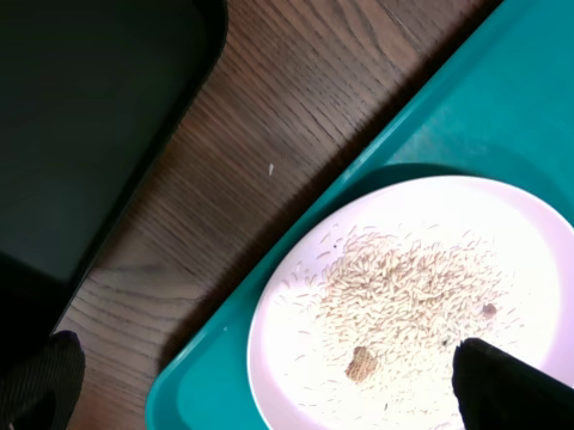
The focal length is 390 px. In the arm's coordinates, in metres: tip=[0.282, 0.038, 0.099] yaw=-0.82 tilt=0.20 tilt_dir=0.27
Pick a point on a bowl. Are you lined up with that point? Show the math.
Bowl: pixel (464, 202)
Going straight down, the gripper lands at: (249, 223)
Gap right in the image ≈ 0.106 m
Gap up in the image ≈ 0.014 m
Image right, in the arm's axes = (cos(yaw), sin(yaw)) = (cos(-0.82), sin(-0.82)) = (0.682, -0.731)
Image up, in the arm's axes = (-sin(yaw), cos(yaw)) = (0.731, 0.682)
Move = gap right * image right + gap up * image up = 0.106 * (0.682, -0.731) + 0.014 * (0.731, 0.682) = (0.083, -0.068) m
New position = tip + move = (0.282, 0.038) + (0.083, -0.068) = (0.365, -0.030) m
Length of the move = sqrt(0.083^2 + (-0.068)^2) = 0.107 m
Lined up (within 0.02 m)? 0.107 >= 0.02, so no
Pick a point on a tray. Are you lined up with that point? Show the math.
Tray: pixel (527, 117)
Going straight down, the gripper lands at: (249, 223)
Gap right in the image ≈ 0.136 m
Gap up in the image ≈ 0.055 m
Image right, in the arm's axes = (cos(yaw), sin(yaw)) = (cos(-0.82), sin(-0.82)) = (0.682, -0.731)
Image up, in the arm's axes = (-sin(yaw), cos(yaw)) = (0.731, 0.682)
Move = gap right * image right + gap up * image up = 0.136 * (0.682, -0.731) + 0.055 * (0.731, 0.682) = (0.133, -0.062) m
New position = tip + move = (0.282, 0.038) + (0.133, -0.062) = (0.415, -0.024) m
Length of the move = sqrt(0.133^2 + (-0.062)^2) = 0.147 m
Lined up (within 0.02 m)? 0.147 >= 0.02, so no
